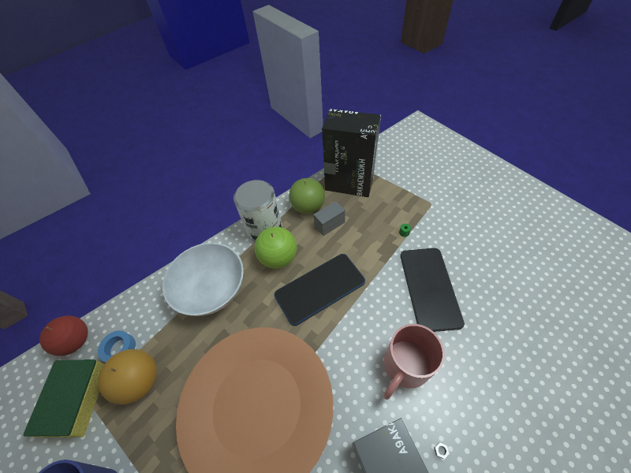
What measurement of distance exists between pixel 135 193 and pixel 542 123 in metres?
2.463

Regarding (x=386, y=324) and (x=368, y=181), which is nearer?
(x=386, y=324)

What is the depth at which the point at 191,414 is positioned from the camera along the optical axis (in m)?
0.481

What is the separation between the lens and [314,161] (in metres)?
1.933

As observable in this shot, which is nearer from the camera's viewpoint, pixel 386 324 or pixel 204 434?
pixel 204 434

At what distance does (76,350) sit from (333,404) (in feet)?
1.423

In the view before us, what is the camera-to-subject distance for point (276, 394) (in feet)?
1.628

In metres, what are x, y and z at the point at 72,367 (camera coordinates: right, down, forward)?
(-0.375, 0.203, 0.505)

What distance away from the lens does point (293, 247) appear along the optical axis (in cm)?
59.0

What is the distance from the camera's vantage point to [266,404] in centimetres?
49.0

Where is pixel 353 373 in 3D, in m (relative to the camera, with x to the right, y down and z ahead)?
(0.060, 0.214, 0.512)

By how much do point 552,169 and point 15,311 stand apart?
106.81 inches

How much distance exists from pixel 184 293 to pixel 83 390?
0.643 ft

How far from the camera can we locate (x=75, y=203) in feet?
6.084

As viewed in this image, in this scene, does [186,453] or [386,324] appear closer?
[186,453]

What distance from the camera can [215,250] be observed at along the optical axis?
612 mm

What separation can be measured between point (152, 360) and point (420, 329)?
41.0 centimetres

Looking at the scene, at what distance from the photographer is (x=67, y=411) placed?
47.0 centimetres

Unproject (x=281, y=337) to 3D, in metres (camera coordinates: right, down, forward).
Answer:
(-0.055, 0.165, 0.535)

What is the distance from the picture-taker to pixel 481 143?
1932 mm

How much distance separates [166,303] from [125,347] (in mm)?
93
